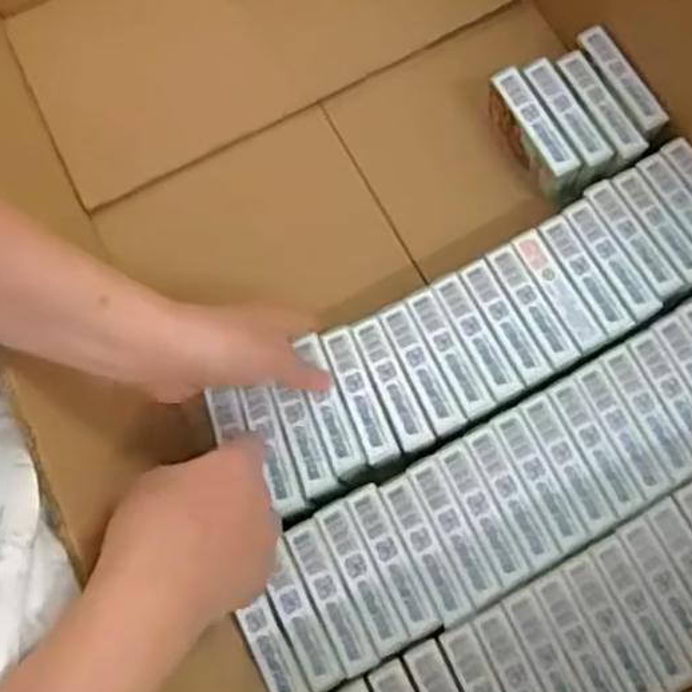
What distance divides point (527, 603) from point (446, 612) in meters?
0.049

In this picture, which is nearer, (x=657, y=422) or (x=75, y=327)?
(x=75, y=327)

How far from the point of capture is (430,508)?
517 mm

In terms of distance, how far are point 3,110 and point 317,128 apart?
0.911 ft

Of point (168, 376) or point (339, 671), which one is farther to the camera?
point (339, 671)

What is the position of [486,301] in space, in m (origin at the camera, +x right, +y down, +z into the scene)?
(0.097, -0.033, 0.542)

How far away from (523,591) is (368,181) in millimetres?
330

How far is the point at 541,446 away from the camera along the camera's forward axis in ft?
1.698

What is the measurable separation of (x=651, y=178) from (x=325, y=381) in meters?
0.269

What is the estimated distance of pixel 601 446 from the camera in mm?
515

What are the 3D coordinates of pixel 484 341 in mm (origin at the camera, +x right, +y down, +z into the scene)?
(94, -5, 536)

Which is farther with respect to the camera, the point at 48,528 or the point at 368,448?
the point at 368,448

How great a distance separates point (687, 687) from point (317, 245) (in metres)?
0.420

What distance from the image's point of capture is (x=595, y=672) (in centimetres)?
49.7

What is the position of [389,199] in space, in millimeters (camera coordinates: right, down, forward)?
(37, -121, 641)

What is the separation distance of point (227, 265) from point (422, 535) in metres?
0.318

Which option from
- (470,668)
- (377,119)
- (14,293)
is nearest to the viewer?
(14,293)

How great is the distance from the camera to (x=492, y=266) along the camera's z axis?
54.6 centimetres

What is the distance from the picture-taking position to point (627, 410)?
518 millimetres

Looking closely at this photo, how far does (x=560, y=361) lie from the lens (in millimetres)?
526

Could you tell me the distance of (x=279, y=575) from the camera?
1.696 ft

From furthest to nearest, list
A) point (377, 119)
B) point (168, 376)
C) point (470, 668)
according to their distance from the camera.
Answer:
1. point (377, 119)
2. point (470, 668)
3. point (168, 376)

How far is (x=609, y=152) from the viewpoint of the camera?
0.554 metres
